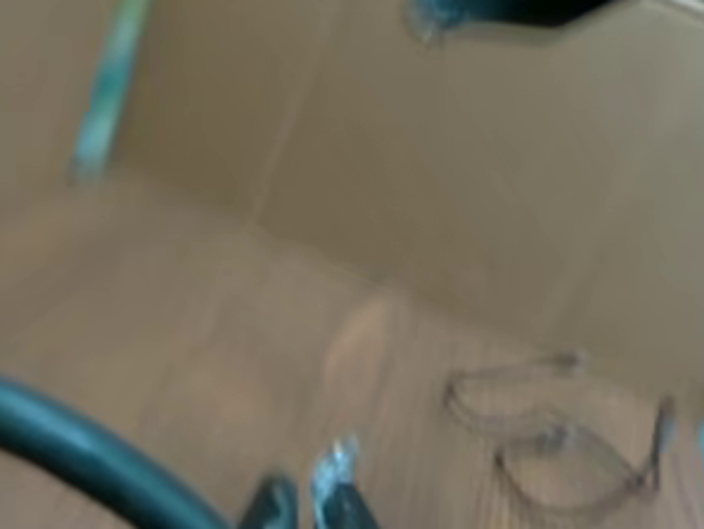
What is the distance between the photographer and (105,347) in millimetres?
649

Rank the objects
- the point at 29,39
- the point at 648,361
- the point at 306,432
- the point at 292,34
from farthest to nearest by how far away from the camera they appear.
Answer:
the point at 648,361, the point at 292,34, the point at 29,39, the point at 306,432

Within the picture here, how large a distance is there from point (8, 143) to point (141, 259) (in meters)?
0.175

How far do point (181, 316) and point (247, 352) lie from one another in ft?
0.238

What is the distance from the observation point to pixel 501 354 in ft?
3.002

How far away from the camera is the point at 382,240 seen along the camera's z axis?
0.946 m

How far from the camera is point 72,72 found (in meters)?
0.810

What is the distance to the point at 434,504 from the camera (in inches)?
24.92

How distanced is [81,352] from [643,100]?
623 mm

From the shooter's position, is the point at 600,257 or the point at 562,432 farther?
the point at 600,257

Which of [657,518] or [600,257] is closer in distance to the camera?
[657,518]

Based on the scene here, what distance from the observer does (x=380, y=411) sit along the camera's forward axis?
719mm

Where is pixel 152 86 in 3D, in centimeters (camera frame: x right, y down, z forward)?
(-24.4, -21.7, 92.6)

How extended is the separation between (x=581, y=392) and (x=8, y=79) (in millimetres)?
699

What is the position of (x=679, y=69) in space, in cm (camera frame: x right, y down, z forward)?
(34.3, -20.4, 81.3)

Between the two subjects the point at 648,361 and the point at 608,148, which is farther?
the point at 648,361

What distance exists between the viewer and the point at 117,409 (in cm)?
59.1

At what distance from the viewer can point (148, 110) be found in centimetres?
94.0

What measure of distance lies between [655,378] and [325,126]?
0.499 meters

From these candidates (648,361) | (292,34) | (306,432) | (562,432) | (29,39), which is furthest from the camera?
(648,361)

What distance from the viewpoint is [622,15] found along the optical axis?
0.802 metres

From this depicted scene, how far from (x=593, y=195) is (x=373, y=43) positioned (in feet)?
0.990

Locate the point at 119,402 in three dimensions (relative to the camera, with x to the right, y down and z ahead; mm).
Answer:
(-181, 107, 597)
